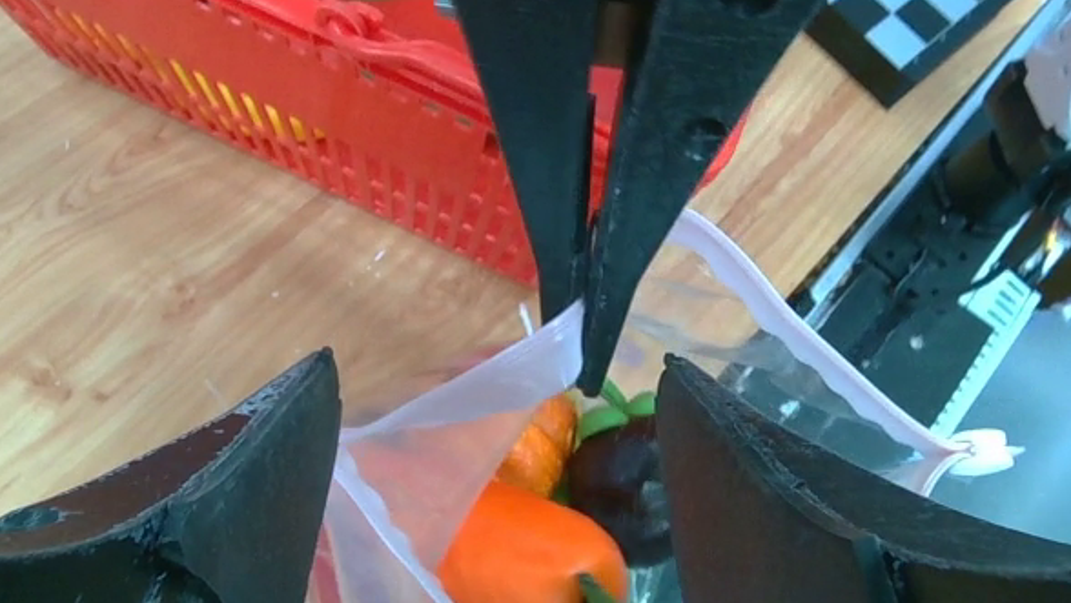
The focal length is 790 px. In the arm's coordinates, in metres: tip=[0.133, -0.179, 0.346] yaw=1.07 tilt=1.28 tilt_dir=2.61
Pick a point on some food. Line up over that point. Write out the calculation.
Food: at (527, 545)
Spot straight below the gripper: (490, 387)
Error right in the picture ≈ 0.018 m
Error up in the picture ≈ -0.027 m
Picture right, in the arm's axes = (cos(yaw), sin(yaw)) = (cos(1.07), sin(1.07)) = (0.480, 0.877)
Picture up, in the arm's axes = (-sin(yaw), cos(yaw)) = (-0.877, 0.480)
Move = error right × picture right + error up × picture up = 0.018 × (0.480, 0.877) + (-0.027) × (-0.877, 0.480) = (0.032, 0.003) m
Target = tip + move = (0.133, -0.179) + (0.032, 0.003) = (0.165, -0.176) m
Length of the move = √(0.032² + 0.003²) = 0.032 m
Lined up before moving (within 0.02 m)? 0.032 ≥ 0.02, so no
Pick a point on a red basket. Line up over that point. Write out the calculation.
Red basket: at (323, 81)
Spot straight below the gripper: (490, 387)
Error right in the picture ≈ -0.065 m
Error up in the picture ≈ 0.175 m
Picture right, in the arm's axes = (cos(yaw), sin(yaw)) = (cos(1.07), sin(1.07)) = (0.480, 0.877)
Picture up, in the arm's axes = (-sin(yaw), cos(yaw)) = (-0.877, 0.480)
Move = error right × picture right + error up × picture up = -0.065 × (0.480, 0.877) + 0.175 × (-0.877, 0.480) = (-0.185, 0.027) m
Target = tip + move = (0.133, -0.179) + (-0.185, 0.027) = (-0.052, -0.152) m
Length of the move = √((-0.185)² + 0.027²) = 0.187 m
Lined up before moving (within 0.02 m)? 0.187 ≥ 0.02, so no
